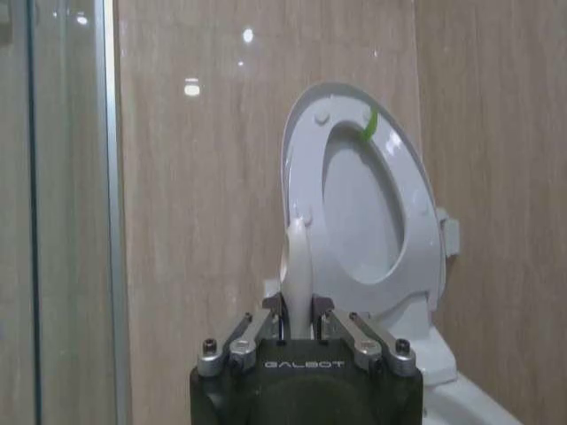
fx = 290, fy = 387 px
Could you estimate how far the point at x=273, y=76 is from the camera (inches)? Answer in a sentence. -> The point at x=273, y=76 is at a depth of 38.0 in.
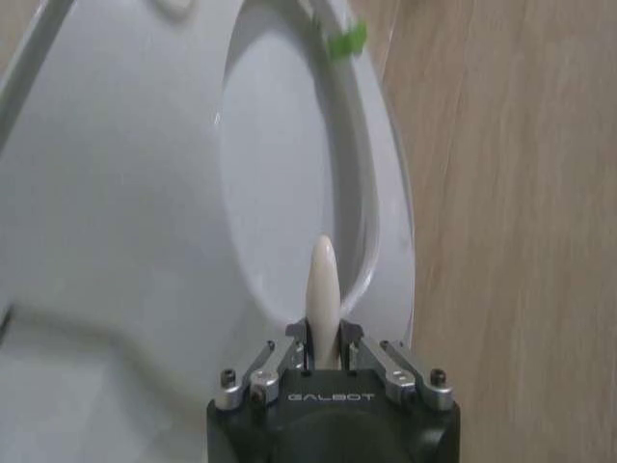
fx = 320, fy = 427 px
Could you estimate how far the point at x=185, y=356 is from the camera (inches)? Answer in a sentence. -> The point at x=185, y=356 is at a depth of 8.7 in.
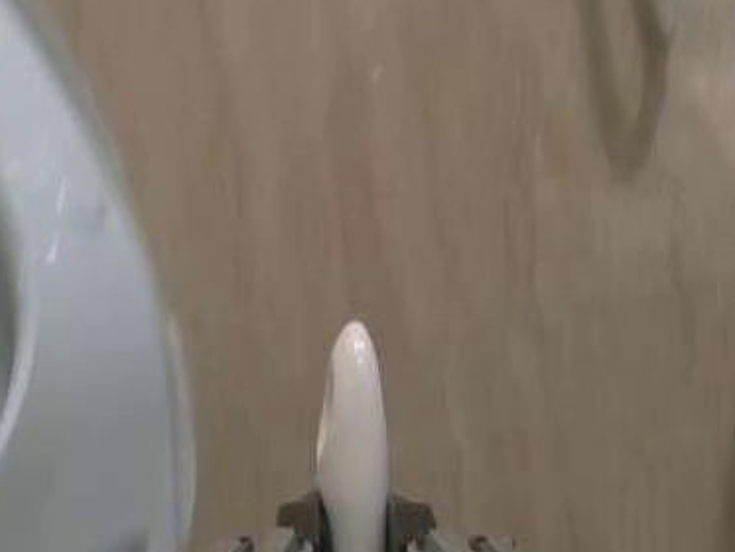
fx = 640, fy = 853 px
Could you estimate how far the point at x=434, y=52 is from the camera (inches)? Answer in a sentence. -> The point at x=434, y=52 is at a depth of 25.0 in.
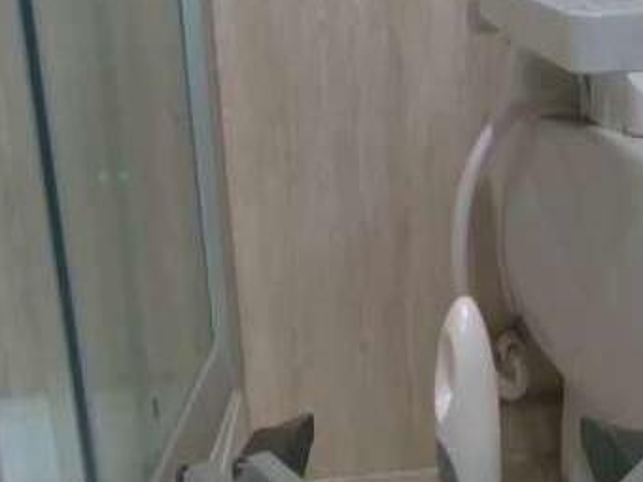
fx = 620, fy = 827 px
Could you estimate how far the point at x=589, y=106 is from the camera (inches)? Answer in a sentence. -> The point at x=589, y=106 is at a depth of 20.5 in.
